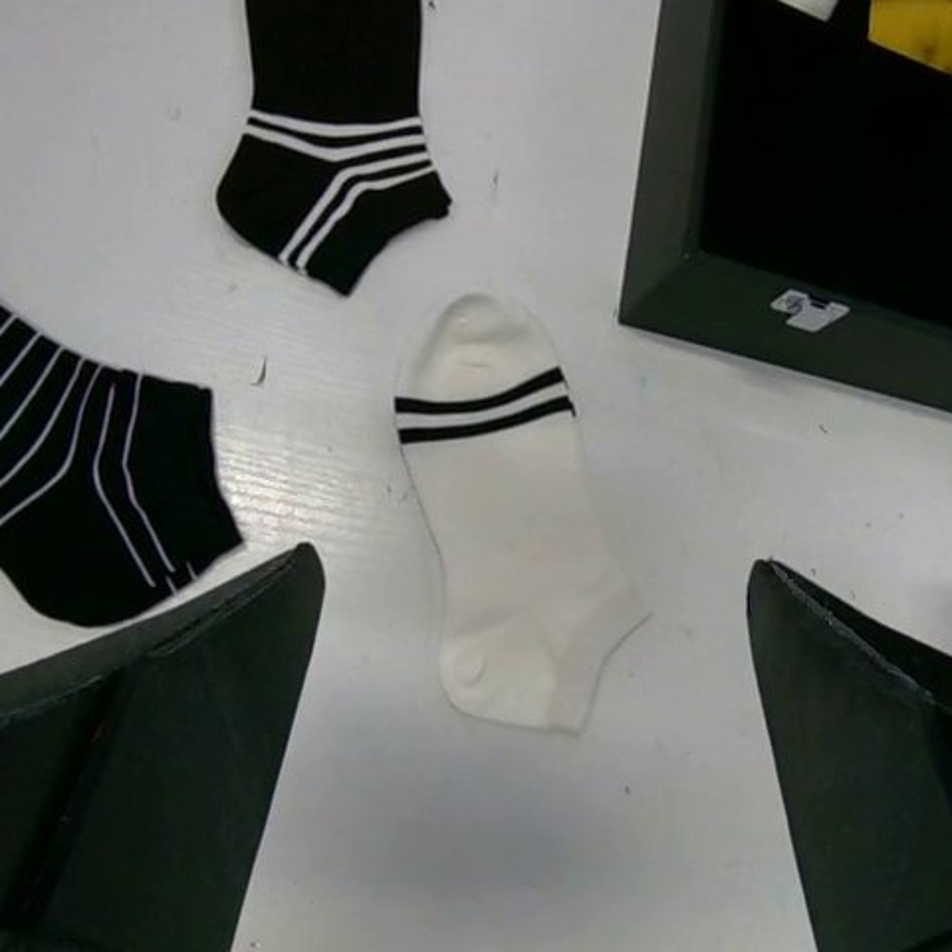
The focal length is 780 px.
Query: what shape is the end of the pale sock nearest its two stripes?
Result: It's a rounded, closed toe.
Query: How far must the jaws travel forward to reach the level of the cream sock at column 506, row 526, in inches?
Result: 4.8 inches
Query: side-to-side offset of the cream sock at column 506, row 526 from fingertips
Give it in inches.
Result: 0.8 inches left
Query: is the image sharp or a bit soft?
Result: A bit soft and grainy
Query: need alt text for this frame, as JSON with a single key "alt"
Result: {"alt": "Gripper view of striped ankle socks on a white surface beside a dark open box with a metal latch"}
